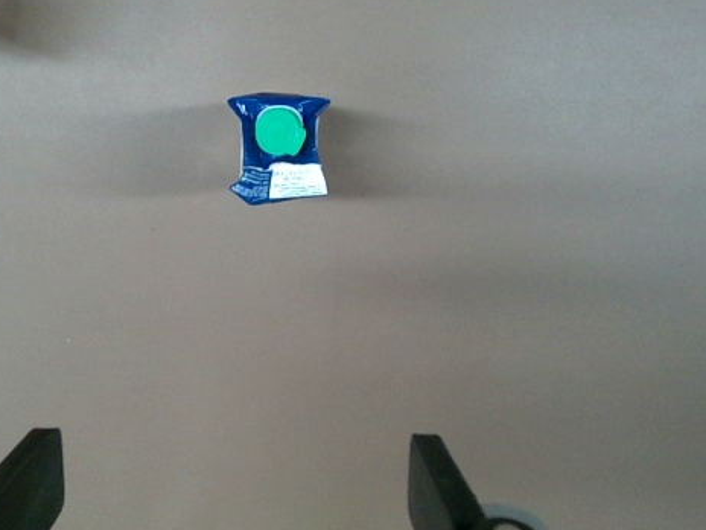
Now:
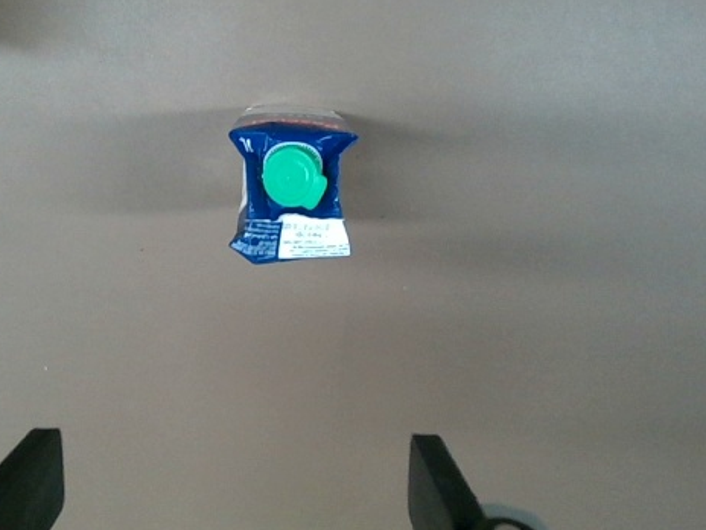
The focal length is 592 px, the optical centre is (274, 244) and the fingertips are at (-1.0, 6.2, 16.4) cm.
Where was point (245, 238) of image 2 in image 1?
[242, 182]
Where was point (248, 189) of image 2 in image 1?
[244, 143]
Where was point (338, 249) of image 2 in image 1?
[317, 188]
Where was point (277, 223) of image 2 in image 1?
[268, 171]
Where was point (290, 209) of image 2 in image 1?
[278, 158]
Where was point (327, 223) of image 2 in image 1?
[308, 167]
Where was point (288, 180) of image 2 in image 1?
[275, 134]
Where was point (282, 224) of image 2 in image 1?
[272, 172]
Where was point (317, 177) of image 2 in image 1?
[298, 130]
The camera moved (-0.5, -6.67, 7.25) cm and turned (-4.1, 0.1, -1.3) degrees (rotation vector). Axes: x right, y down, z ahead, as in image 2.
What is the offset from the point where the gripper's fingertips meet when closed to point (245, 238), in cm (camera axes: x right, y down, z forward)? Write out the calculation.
In image 1: (242, 182)
Lens distortion: small
Without the rotation = (242, 182) rotated by (4.1, -0.1, 1.3) degrees = (243, 138)
Shift in y = 138 − 238 = -100 px
Pixels from centre = 138 − 244 = -106 px
Depth = (focal length × move down − pixels from centre × move ahead) ÷ shift = (592 × (-6.67) − (-106) × 7.25) ÷ (-100) = (-3948.64 − (-768.5)) ÷ (-100) = -3180.14 ÷ (-100) = 31.8 cm
Right of the camera = (x − centre x) × depth ÷ focal length = (245 − 274) × 31.8 ÷ 592 = -1.6 cm
Down from the camera = (y − centre y) × depth ÷ focal length = (238 − 244) × 31.8 ÷ 592 = -0.3 cm
Offset = (right, down, depth) − fingertips = (-1.6, -0.3, 31.8) − (-1.0, 6.2, 16.4) = (-0.6, -6.5, 15.4) cm
Between the fingers? no
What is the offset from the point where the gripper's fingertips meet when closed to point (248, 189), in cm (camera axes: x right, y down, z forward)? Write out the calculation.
In image 1: (244, 143)
Lens distortion: small
Without the rotation = (244, 143) rotated by (4.1, -0.1, 1.3) degrees = (245, 98)
Shift in y = 98 − 189 = -91 px
Pixels from centre = 98 − 244 = -146 px
Depth = (focal length × move down − pixels from centre × move ahead) ÷ shift = (592 × (-6.67) − (-146) × 7.25) ÷ (-91) = (-3948.64 − (-1058.5)) ÷ (-91) = -2890.14 ÷ (-91) = 31.8 cm
Right of the camera = (x − centre x) × depth ÷ focal length = (248 − 274) × 31.8 ÷ 592 = -1.4 cm
Down from the camera = (y − centre y) × depth ÷ focal length = (189 − 244) × 31.8 ÷ 592 = -3.0 cm
Offset = (right, down, depth) − fingertips = (-1.4, -3.0, 31.8) − (-1.0, 6.2, 16.4) = (-0.4, -9.2, 15.4) cm
Between the fingers? no
